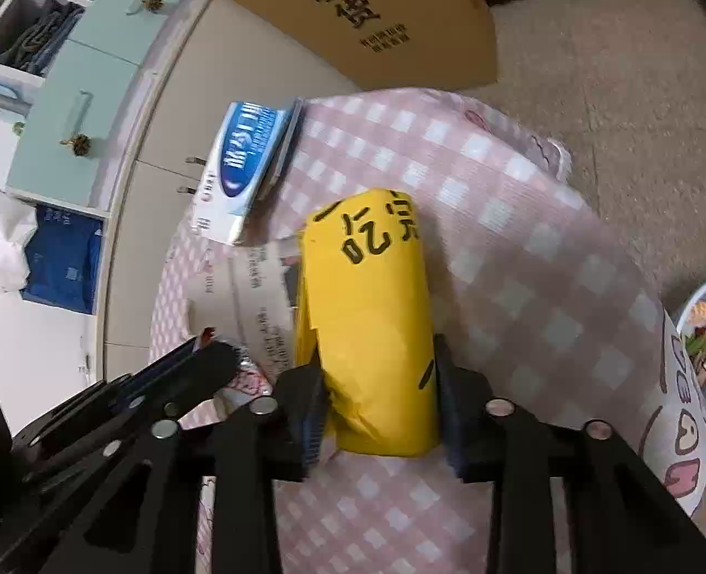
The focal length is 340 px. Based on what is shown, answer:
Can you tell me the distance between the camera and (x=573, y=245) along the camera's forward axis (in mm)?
104

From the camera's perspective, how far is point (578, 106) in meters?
0.664

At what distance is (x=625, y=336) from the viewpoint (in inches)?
3.46

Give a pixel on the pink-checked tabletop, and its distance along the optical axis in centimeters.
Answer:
[519, 272], 11.8 centimeters

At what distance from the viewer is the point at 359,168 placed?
18.2 cm

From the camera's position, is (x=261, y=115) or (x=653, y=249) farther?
(x=653, y=249)

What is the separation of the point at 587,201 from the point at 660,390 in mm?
775

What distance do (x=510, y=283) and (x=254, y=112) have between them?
236 mm

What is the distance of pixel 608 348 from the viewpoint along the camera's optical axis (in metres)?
0.092

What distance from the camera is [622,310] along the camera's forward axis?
90 millimetres

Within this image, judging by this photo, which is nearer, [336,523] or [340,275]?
[340,275]

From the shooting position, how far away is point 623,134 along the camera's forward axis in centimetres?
58.1

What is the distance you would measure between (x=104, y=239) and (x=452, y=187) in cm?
82.3

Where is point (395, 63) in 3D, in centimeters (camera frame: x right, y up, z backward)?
(11.6, 66.6, -84.9)

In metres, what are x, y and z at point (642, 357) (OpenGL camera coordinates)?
(0.097, -0.027, -0.082)

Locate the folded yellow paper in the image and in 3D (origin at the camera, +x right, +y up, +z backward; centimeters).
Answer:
[368,316], at (0.4, -0.9, -10.0)

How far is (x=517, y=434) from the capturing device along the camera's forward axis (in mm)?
65

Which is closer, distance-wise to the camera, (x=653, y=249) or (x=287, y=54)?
(x=653, y=249)

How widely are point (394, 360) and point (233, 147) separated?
0.228 metres
